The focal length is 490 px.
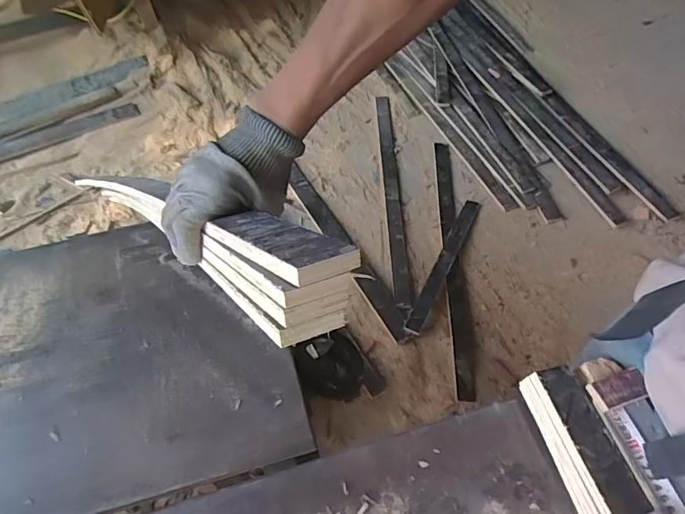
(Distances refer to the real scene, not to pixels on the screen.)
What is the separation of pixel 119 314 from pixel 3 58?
1593mm

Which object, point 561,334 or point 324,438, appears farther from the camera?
point 561,334

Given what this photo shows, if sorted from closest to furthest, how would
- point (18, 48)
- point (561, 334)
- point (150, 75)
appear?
point (561, 334) → point (18, 48) → point (150, 75)

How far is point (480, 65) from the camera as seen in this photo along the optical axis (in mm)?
2285

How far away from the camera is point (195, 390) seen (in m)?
0.589

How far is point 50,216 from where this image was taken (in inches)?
61.98

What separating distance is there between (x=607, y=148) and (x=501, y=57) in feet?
2.271

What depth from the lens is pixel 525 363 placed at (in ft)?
4.846

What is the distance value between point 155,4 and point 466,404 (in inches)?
72.39

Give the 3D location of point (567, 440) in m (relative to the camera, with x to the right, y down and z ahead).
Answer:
(0.233, 0.191, 0.505)

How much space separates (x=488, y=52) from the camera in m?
2.289

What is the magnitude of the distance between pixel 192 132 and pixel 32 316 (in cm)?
141.2

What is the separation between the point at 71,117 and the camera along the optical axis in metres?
1.764

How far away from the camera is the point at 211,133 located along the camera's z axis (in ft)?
6.433

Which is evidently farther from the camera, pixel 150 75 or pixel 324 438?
pixel 150 75

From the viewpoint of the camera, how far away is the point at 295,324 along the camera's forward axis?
1.008ft

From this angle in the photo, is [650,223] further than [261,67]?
No

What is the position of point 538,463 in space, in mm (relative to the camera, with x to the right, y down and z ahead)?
(223, 235, 553)

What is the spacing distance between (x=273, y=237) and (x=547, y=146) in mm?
1832

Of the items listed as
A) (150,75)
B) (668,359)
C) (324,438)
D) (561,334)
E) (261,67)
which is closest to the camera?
(668,359)

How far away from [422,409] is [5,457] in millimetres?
990

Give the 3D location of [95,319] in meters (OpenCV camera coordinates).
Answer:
(-0.322, 0.081, 0.633)

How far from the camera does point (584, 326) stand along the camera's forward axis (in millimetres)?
1531
